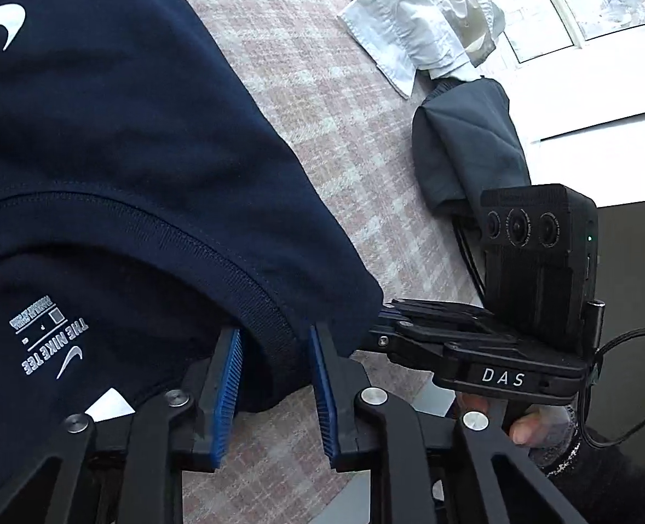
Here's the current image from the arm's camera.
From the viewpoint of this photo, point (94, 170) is 3.8 in away.
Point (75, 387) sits 3.6 in from the camera.
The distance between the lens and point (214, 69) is 4.7 in.
